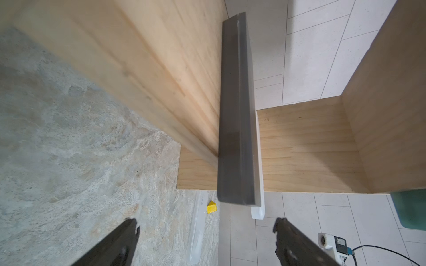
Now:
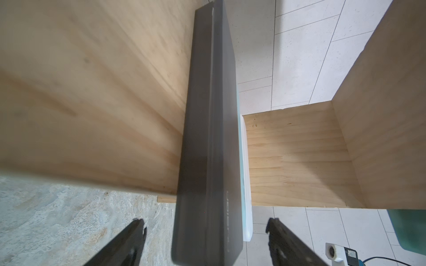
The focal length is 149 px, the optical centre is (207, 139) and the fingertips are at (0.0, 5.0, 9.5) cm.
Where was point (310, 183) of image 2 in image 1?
[318, 171]
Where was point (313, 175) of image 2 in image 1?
[322, 164]
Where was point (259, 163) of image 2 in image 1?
[271, 153]
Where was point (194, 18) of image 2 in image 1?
[222, 29]
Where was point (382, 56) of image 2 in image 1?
[384, 52]
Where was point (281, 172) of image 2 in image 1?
[291, 162]
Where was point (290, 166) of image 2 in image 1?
[300, 156]
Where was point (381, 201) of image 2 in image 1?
[385, 184]
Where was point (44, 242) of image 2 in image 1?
[97, 207]
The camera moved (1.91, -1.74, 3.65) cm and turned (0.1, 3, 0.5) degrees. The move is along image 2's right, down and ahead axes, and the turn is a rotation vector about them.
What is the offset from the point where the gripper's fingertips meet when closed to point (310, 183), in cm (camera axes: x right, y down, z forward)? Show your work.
Same point in image 1: (318, 171)
Lens distortion: small
Without the rotation = (318, 171) rotated by (-0.1, -3, -0.5) degrees = (307, 169)
Disparity in y = 169 - 183 = -14 px
Pixels from centre = 169 - 139 = 30 px
Depth = (focal length * move down - pixels from centre * move ahead) / disparity = (149 * (-1.74) - 30 * 3.65) / (-14) = (-259.26 - 109.5) / (-14) = -368.76 / (-14) = 26.3 cm
Right of the camera ~ 18.2 cm
Down from the camera ~ 7.3 cm
Offset = (right, down, depth) - fingertips = (18.2, 7.3, 26.3) - (0.0, 5.0, 9.5) = (18.2, 2.3, 16.8) cm
If I closed now, would that point be between the fingertips? no
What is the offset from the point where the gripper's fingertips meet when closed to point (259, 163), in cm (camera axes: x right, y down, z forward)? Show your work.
Same point in image 1: (271, 153)
Lens distortion: small, but non-square pixels can throw off triangulation
Estimated depth ~ 31.8 cm
Right of the camera ~ 11.2 cm
Down from the camera ~ 4.7 cm
Offset = (right, down, depth) - fingertips = (11.2, 4.7, 31.8) - (0.0, 5.0, 9.5) = (11.2, -0.3, 22.3) cm
If I closed now, would that point be between the fingertips? no
